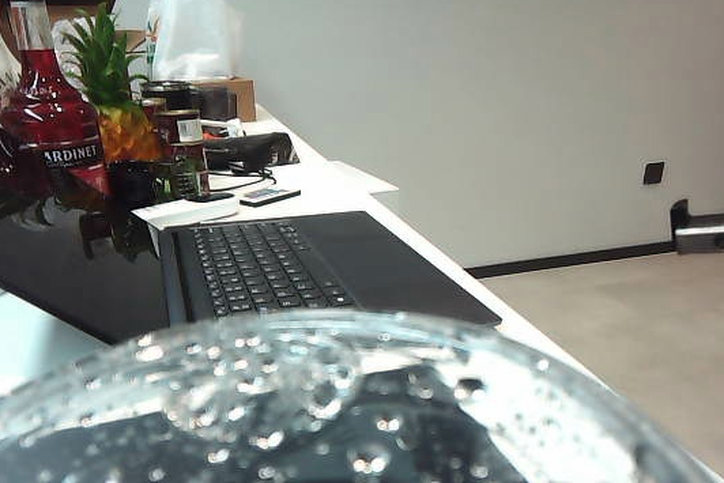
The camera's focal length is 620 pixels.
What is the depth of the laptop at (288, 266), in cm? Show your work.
Actual size ≈ 23.6 cm
Edges: (162, 266), (437, 268)
Size in pixels = √((437 − 162)² + (268 − 266)²) = 275 px
Distance from the camera = focal length × actual size ÷ size in pixels = 620 × 23.6 ÷ 275 = 53.2 cm
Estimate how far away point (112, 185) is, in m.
0.666
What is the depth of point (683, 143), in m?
2.451
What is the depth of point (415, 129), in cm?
211.5
